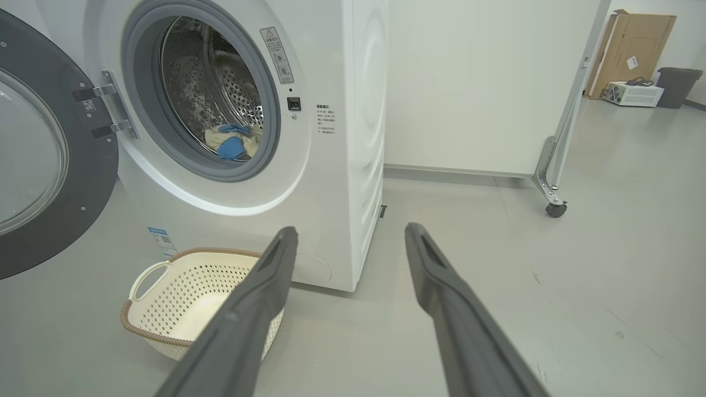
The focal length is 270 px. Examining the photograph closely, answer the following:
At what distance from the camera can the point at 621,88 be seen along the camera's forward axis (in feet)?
7.23

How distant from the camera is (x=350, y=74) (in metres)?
0.42

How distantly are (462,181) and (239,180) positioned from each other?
93.4 cm

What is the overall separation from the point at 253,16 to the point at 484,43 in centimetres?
79.9

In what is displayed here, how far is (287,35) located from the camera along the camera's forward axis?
39.1 cm

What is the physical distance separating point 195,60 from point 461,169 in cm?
100.0

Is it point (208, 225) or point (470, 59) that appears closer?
point (208, 225)

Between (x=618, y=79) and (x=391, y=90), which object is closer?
(x=391, y=90)

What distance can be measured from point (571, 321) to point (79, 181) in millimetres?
1077

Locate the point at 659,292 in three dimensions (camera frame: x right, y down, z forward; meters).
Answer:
(0.786, 0.244, 0.664)

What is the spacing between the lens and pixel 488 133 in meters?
1.04

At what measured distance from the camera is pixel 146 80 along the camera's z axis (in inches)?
21.24

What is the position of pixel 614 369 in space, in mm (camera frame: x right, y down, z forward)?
(518, 340, 517)

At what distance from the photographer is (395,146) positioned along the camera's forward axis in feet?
3.79

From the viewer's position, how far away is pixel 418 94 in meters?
1.03

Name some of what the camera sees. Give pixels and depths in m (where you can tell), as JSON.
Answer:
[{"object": "white partition panel", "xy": [485, 83], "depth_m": 0.956}, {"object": "cardboard box", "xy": [631, 52], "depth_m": 2.136}, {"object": "dark bin", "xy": [675, 85]}]

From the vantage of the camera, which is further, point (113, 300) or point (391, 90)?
point (391, 90)

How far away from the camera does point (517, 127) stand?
1.01m
